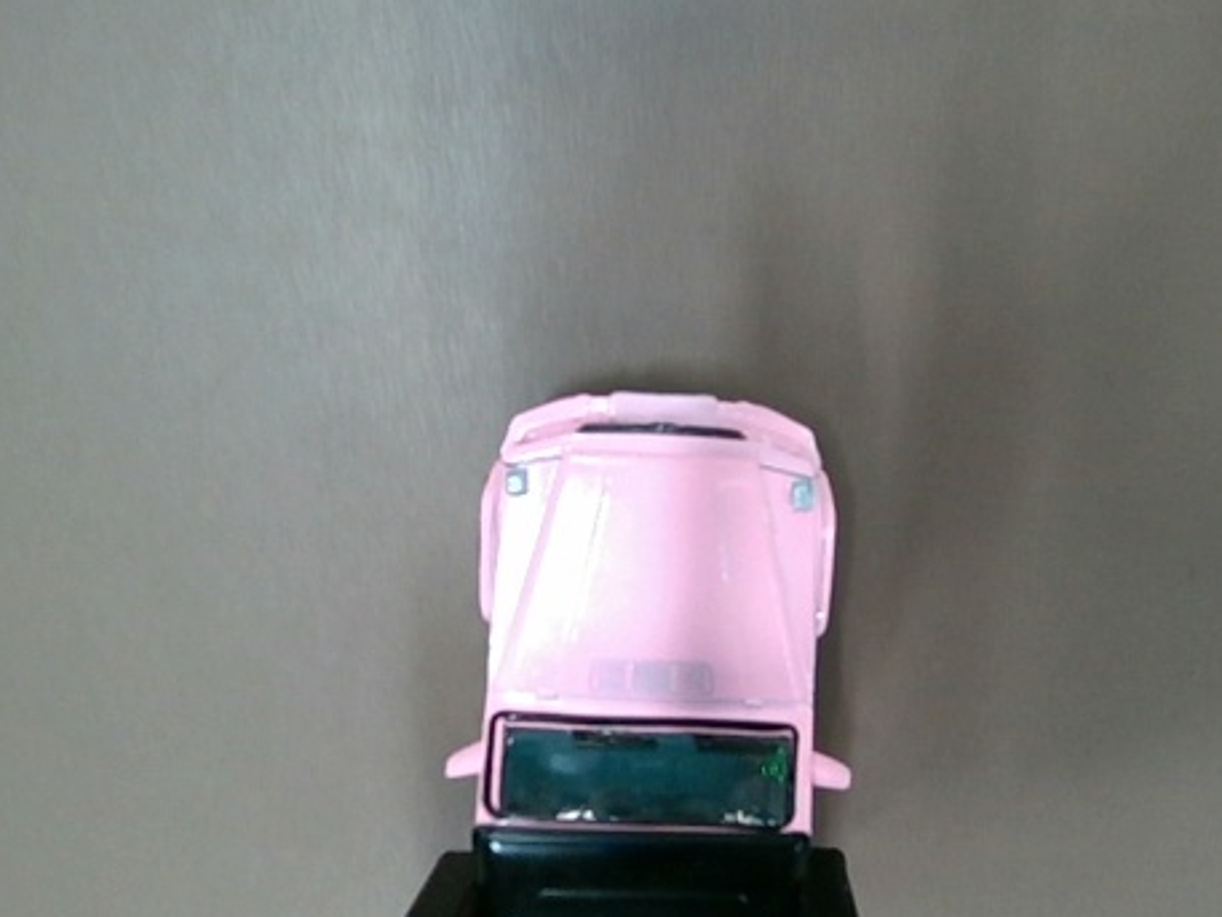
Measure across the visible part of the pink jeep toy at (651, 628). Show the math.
Real size ≈ 5.9 cm
Edge pixels: (647, 827), (656, 396)
Size in pixels = √((656 - 647)² + (827 - 396)²) = 431 px
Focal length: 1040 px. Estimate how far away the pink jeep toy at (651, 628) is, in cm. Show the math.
Distance = focal length · real size / size in pixels = 1040 · 5.9 / 431 = 14.2 cm
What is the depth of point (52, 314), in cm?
16.5
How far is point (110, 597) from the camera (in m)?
0.18
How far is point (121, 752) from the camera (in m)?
0.18
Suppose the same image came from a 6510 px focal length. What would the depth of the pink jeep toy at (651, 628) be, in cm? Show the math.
Distance = focal length · real size / size in pixels = 6510 · 5.9 / 431 = 89.1 cm
